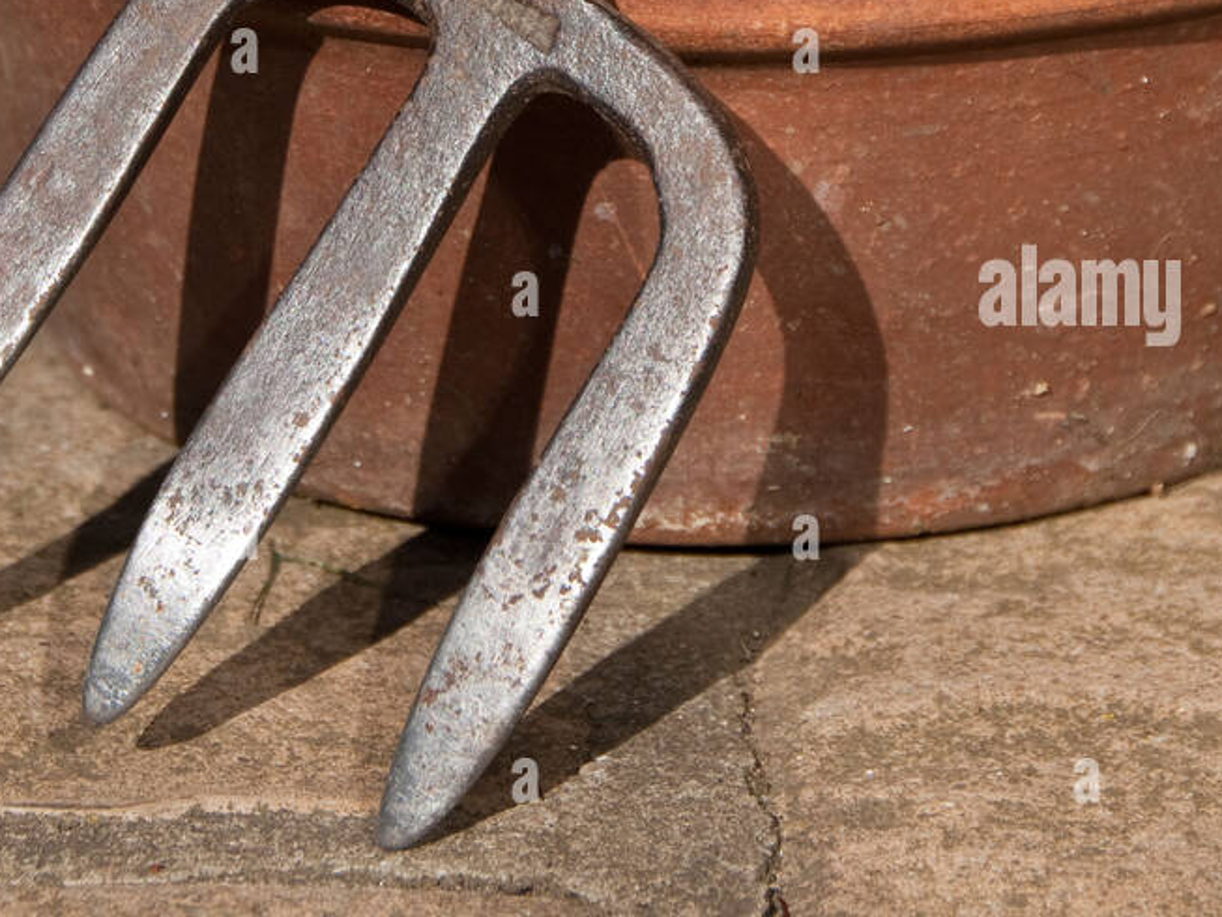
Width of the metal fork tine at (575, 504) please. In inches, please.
Approx. 0.5 in
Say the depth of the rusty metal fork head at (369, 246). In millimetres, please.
Approx. 484 mm
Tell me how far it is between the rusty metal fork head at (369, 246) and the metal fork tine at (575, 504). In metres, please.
Approx. 0.041 m
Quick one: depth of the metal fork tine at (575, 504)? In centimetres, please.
Approx. 46.9 cm
